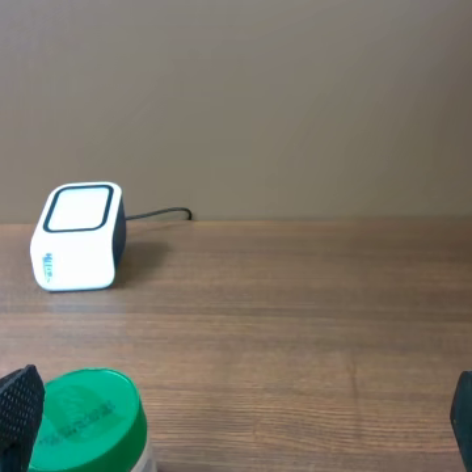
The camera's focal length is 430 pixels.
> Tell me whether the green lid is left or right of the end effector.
left
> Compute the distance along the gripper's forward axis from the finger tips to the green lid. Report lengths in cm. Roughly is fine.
about 7 centimeters
